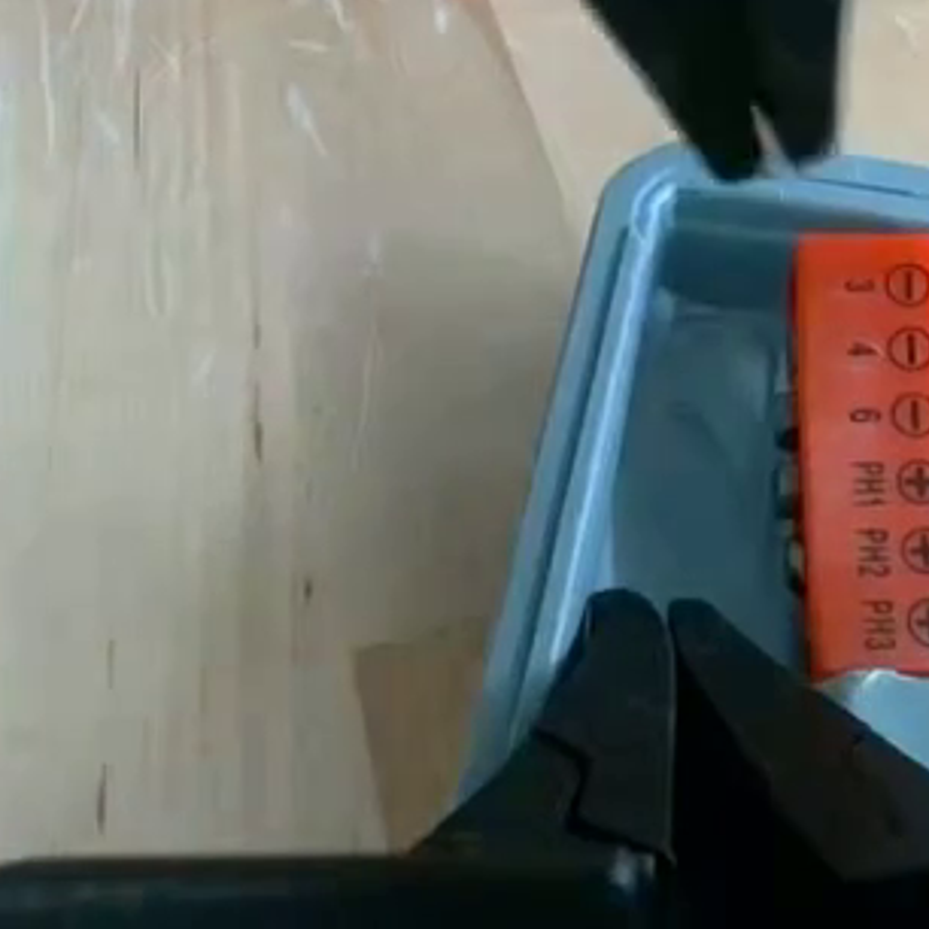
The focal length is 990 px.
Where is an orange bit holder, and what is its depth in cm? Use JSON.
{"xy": [869, 453], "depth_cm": 11.6}
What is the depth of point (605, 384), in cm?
11.3
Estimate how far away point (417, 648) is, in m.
0.119
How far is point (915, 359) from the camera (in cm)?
11.9
